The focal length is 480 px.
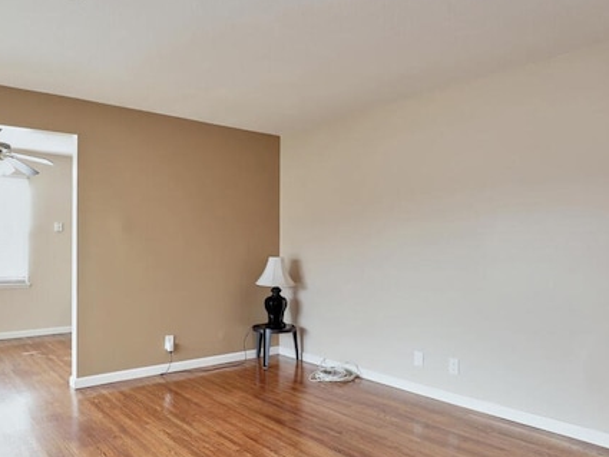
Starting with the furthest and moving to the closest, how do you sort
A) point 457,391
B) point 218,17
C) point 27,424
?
point 457,391, point 27,424, point 218,17

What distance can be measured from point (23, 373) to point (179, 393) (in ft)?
5.80

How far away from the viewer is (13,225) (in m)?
6.11

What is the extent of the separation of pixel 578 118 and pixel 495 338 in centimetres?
163

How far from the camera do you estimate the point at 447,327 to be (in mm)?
3885

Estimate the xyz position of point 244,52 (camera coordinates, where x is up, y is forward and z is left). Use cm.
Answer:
(117, 320, 41)

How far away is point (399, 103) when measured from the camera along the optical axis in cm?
433

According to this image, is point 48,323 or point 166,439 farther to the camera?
point 48,323

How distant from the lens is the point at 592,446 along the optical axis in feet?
9.96

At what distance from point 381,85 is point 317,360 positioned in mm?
2833

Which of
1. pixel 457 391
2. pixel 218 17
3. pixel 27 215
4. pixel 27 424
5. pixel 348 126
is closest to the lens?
pixel 218 17

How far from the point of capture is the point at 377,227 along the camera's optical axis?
448 cm

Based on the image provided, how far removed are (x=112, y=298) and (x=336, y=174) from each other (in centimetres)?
250

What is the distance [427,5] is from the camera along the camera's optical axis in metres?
2.62

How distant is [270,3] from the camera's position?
8.38 feet

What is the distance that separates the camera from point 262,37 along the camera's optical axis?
298cm

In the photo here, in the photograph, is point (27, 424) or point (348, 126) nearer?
point (27, 424)

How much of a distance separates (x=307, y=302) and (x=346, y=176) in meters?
1.44

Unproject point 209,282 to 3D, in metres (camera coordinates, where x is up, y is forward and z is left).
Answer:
(-0.58, 4.95, 1.00)

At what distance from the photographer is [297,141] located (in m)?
5.42

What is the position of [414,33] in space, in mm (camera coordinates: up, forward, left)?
(1177, 2966, -664)

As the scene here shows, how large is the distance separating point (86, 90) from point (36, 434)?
267 cm

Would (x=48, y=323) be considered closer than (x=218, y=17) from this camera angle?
No
